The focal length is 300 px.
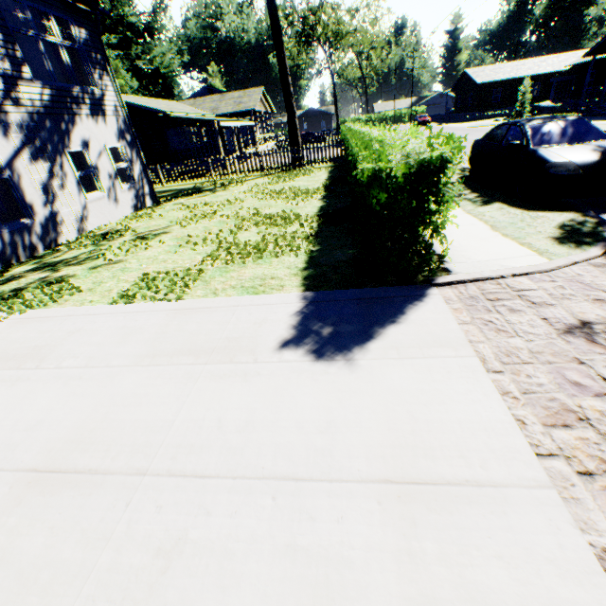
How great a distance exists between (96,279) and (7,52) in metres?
7.58

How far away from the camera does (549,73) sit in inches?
1625

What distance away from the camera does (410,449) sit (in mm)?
2232

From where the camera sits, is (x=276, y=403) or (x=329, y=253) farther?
(x=329, y=253)

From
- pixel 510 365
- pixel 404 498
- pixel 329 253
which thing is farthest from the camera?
pixel 329 253

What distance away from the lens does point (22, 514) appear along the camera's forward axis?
218 centimetres

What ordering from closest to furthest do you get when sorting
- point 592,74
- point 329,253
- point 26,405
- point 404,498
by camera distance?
1. point 404,498
2. point 26,405
3. point 329,253
4. point 592,74

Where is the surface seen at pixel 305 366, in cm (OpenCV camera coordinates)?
(2, 66, 315)

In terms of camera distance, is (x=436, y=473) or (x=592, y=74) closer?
(x=436, y=473)

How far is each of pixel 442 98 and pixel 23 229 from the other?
96363mm

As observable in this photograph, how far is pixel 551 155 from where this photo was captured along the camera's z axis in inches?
251

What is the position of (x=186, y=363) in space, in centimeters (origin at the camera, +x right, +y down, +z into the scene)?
(-133, 69, 346)

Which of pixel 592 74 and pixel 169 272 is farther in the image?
pixel 592 74

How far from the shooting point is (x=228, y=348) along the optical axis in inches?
141

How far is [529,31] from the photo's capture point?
7312 centimetres

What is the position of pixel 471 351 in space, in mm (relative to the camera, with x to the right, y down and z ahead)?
(1681, 488, 3031)

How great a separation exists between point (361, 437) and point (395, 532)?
65 cm

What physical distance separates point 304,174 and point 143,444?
15.7 meters

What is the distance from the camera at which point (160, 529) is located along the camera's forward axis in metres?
1.98

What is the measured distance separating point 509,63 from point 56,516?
2543 inches

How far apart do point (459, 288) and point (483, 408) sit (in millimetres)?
2082

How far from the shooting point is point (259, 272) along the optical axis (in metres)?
5.52

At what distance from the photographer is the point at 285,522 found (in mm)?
1922
